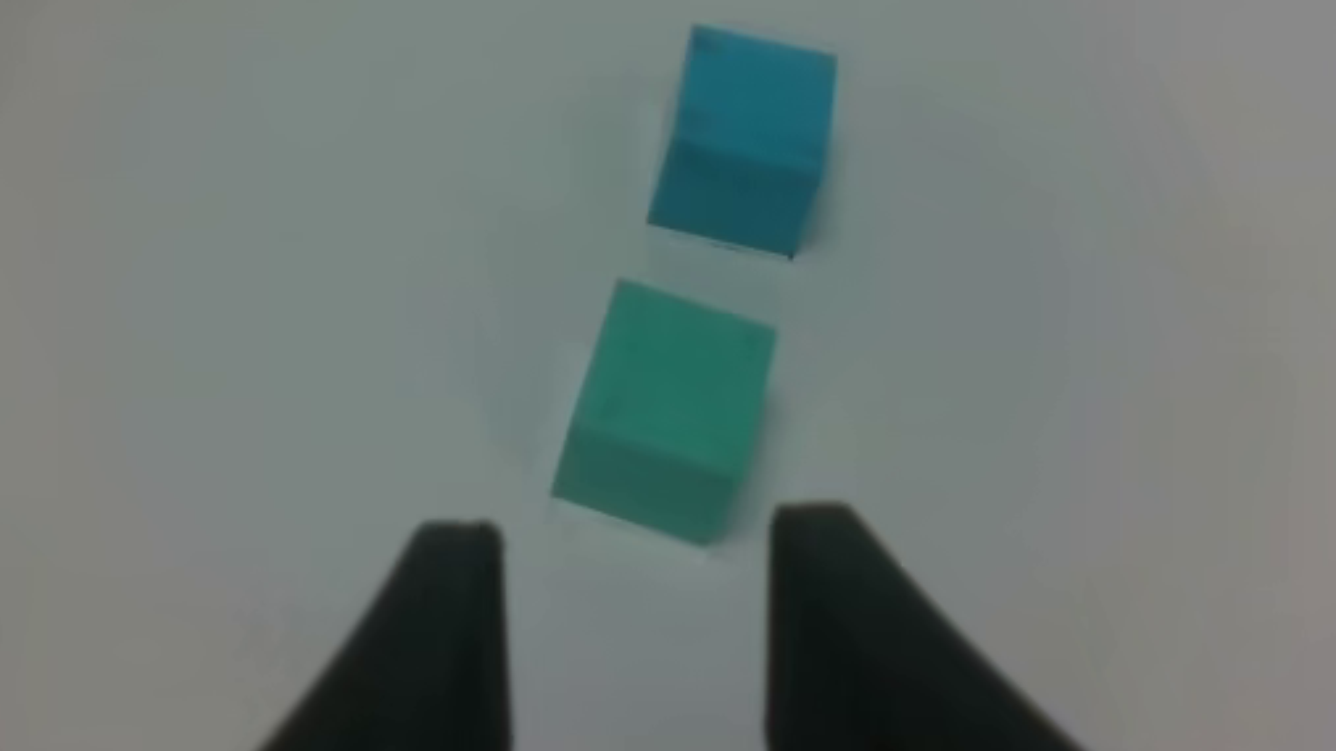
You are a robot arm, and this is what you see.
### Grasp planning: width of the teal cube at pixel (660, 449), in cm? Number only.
4.1

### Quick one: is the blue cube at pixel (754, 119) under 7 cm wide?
yes

